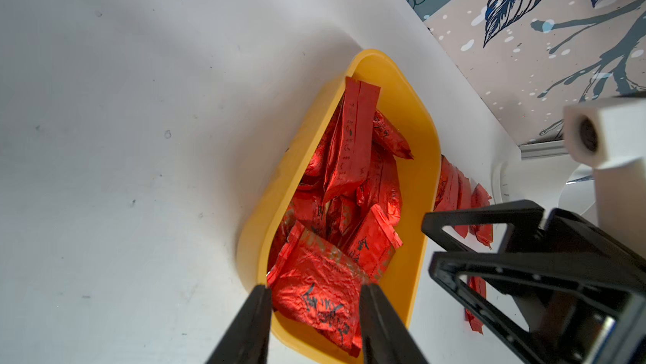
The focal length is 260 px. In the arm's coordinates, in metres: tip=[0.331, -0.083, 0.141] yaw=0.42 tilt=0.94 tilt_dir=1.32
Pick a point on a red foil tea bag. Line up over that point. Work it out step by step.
Red foil tea bag: at (374, 243)
Where the gripper would land: (206, 250)
Error right in the image ≈ 0.144 m
Error up in the image ≈ -0.003 m
Image right, in the arm's axes = (cos(yaw), sin(yaw)) = (cos(0.42), sin(0.42)) = (0.913, 0.408)
Image up, in the arm's axes = (-sin(yaw), cos(yaw)) = (-0.408, 0.913)
Move = error right · image right + error up · image up = 0.144 · (0.913, 0.408) + (-0.003) · (-0.408, 0.913) = (0.133, 0.056) m
Target = tip + move = (0.331, -0.083) + (0.133, 0.056) = (0.464, -0.027) m
Length of the move = √(0.133² + 0.056²) = 0.144 m
Already lined up (within 0.02 m)? 0.144 ≥ 0.02, so no
